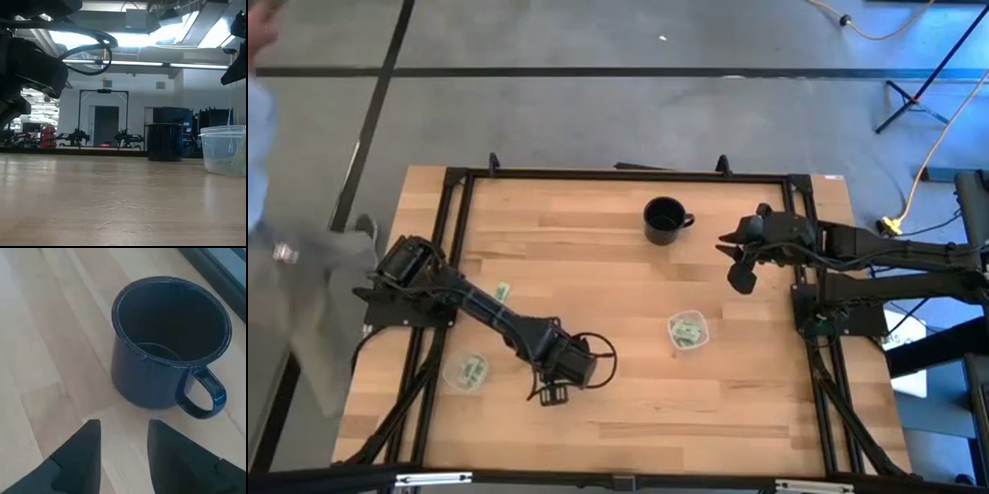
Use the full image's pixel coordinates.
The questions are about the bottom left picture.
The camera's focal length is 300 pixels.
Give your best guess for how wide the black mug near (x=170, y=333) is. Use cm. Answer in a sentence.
The black mug near (x=170, y=333) is approximately 9.2 centimetres in width.
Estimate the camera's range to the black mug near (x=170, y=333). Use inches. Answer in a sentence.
From the lens, the black mug near (x=170, y=333) is about 12.7 inches away.
